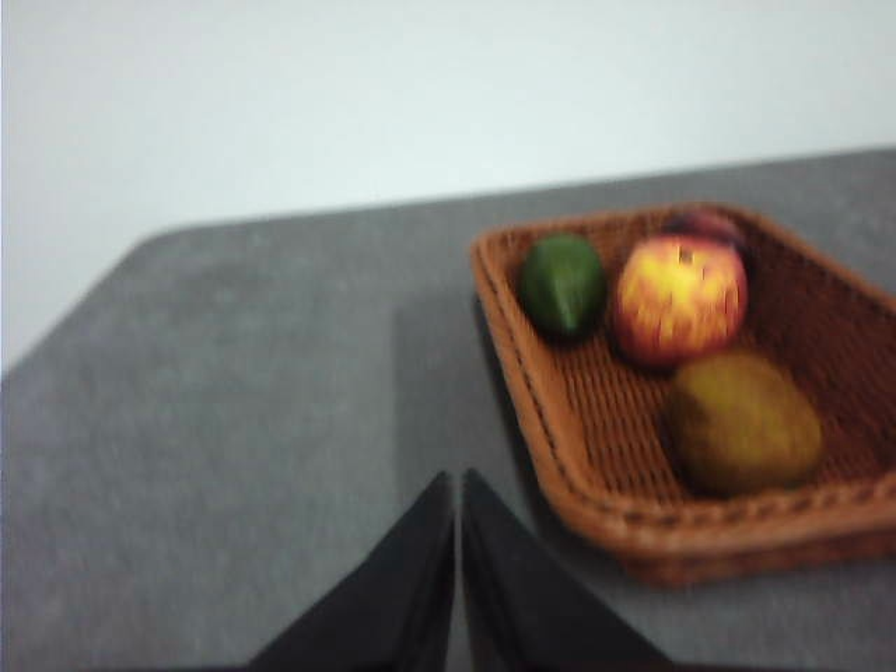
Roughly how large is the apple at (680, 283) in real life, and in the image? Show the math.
Physical span ≈ 7.4 cm
Edge pixels: (676, 363), (684, 235)
Span in the image = √((684 - 676)² + (363 - 235)²) = 128 px
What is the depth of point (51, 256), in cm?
70.8
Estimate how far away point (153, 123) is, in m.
0.655
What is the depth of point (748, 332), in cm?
39.7
